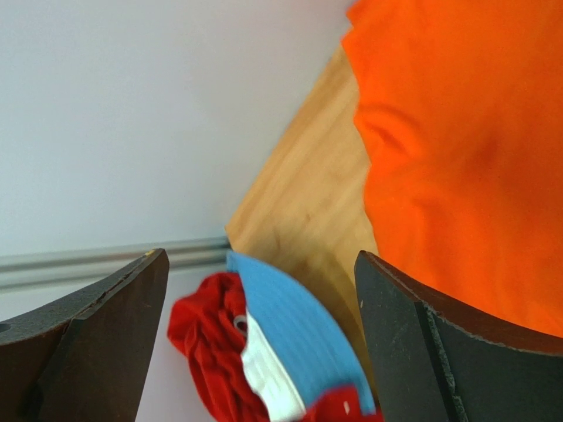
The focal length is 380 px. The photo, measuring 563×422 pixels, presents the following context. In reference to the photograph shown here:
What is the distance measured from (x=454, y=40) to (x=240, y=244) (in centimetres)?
32.9

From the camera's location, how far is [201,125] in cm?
35.2

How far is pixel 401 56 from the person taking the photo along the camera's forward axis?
0.924 ft

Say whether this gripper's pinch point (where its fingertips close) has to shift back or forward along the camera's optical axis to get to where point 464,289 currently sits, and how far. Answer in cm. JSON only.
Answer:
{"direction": "forward", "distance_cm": 9.7}

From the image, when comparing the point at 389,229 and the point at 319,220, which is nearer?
the point at 389,229

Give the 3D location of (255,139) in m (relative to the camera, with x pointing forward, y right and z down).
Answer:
(0.400, -0.027, -0.075)

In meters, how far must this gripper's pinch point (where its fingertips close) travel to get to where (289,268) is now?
0.26

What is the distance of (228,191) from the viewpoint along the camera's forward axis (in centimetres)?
46.0

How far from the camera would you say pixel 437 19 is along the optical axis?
0.850 feet

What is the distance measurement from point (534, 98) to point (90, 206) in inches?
14.99

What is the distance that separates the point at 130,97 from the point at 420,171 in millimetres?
226

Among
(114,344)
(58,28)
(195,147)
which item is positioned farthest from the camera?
(195,147)

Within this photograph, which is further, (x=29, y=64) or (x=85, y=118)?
(x=85, y=118)

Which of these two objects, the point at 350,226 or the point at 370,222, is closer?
the point at 370,222

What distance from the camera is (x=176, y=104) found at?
12.60 inches

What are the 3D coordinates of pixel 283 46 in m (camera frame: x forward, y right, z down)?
(0.317, 0.001, -0.137)

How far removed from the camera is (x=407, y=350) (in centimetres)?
9.7

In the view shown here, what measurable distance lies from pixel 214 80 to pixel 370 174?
0.493ft

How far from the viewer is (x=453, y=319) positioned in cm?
8.3

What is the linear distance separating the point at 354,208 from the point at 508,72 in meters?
0.15

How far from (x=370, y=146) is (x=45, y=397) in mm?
277

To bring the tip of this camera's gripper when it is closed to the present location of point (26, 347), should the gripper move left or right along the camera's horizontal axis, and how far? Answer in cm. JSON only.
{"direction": "left", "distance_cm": 3.3}

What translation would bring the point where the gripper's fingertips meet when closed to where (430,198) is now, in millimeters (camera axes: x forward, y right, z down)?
(106, 105, -29)

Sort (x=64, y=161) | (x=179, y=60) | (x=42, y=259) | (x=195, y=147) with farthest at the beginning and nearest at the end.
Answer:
(x=42, y=259)
(x=195, y=147)
(x=64, y=161)
(x=179, y=60)

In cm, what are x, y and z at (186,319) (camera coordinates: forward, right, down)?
(42.7, -10.9, 12.4)

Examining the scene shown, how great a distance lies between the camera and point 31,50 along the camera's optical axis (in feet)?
0.78

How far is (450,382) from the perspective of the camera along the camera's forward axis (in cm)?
7.6
